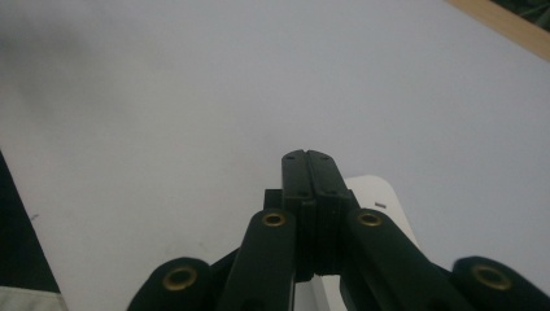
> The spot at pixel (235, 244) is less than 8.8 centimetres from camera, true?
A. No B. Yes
A.
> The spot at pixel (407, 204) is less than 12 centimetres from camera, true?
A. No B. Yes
A.
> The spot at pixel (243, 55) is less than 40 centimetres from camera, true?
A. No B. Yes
B.
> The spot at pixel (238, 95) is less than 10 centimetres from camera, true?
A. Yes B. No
B.
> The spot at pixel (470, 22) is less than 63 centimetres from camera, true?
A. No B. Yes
B.
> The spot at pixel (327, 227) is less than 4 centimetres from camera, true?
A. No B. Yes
A.
